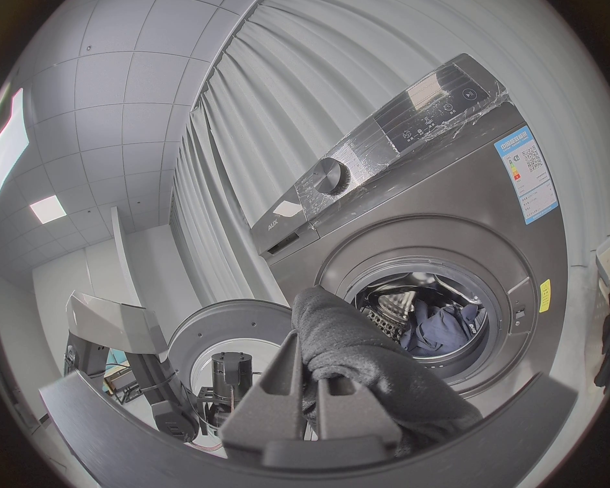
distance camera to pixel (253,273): 1364 mm
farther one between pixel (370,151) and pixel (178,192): Pixel (178,192)
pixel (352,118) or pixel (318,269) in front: Pixel (318,269)
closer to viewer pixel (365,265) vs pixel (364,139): Pixel (364,139)
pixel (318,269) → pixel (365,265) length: 101 mm
